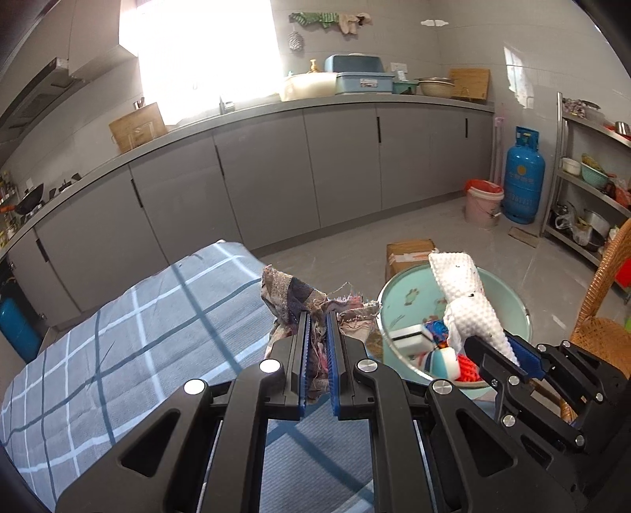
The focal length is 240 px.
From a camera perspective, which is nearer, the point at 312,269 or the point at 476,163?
the point at 312,269

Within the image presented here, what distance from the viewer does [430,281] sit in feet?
1.190

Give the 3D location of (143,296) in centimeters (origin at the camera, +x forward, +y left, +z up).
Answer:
(36.8, 32.3, -7.0)

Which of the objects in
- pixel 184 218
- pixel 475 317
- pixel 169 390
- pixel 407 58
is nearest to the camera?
pixel 475 317

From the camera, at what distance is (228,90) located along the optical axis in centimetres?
120.5

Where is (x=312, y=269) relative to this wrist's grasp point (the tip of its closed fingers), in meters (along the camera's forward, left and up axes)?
(1.068, 0.018, -0.015)

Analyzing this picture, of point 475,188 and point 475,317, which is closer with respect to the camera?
point 475,317

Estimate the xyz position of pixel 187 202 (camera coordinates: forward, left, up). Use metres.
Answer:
(0.998, 0.600, 0.263)

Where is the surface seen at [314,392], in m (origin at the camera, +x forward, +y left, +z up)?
(0.113, 0.001, -0.069)

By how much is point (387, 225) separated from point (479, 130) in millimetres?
1140

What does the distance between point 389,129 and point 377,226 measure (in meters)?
0.580

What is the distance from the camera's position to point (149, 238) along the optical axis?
998 mm

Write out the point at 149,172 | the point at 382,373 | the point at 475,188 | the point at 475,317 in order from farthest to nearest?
the point at 475,188, the point at 149,172, the point at 475,317, the point at 382,373

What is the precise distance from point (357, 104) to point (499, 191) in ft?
3.198

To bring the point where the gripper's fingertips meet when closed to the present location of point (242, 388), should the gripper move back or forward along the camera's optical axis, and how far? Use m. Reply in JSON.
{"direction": "back", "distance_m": 0.065}

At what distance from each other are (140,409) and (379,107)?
1.420m

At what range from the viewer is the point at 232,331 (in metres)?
0.291

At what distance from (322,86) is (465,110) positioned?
1083 mm

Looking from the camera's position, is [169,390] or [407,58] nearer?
[169,390]

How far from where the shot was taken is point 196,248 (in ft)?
3.708

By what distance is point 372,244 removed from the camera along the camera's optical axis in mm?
1290

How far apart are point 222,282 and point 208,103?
4.627 ft

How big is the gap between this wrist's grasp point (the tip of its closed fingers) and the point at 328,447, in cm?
13.3

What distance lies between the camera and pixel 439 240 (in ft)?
4.039

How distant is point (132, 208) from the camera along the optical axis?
891 mm

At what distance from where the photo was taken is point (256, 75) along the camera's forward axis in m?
1.211

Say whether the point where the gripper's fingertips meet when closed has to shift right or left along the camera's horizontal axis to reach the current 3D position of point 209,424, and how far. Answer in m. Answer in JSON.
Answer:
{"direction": "left", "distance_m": 0.034}
